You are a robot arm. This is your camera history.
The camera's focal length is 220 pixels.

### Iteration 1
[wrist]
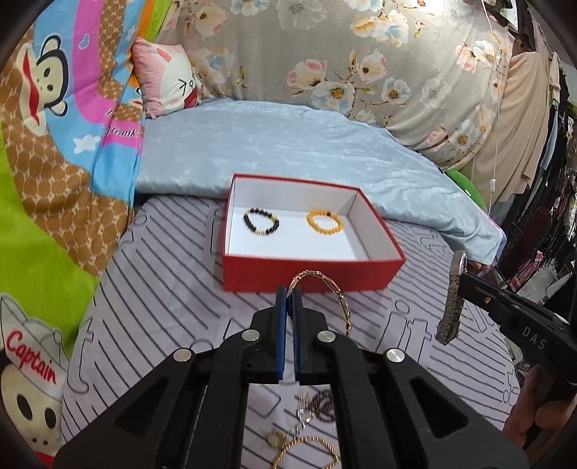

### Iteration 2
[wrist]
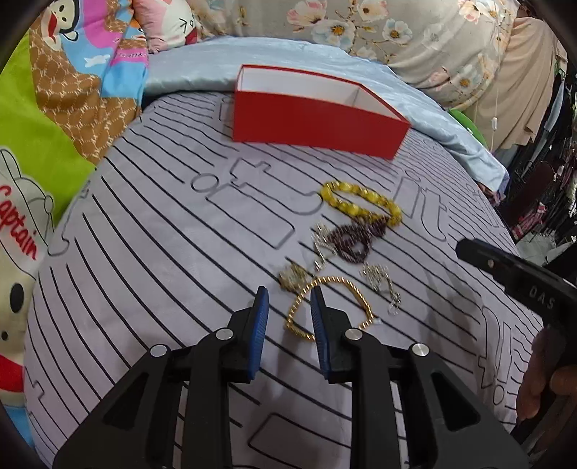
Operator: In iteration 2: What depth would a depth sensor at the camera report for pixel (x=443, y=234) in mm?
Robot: 215 mm or so.
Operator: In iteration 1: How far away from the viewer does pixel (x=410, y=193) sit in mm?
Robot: About 533 mm.
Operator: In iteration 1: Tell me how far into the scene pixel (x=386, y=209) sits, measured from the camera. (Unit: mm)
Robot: Maybe 436 mm.
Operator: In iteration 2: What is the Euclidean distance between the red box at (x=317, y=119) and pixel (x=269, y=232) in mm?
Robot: It's about 149 mm.
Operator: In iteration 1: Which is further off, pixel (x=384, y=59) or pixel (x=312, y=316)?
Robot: I think pixel (x=384, y=59).
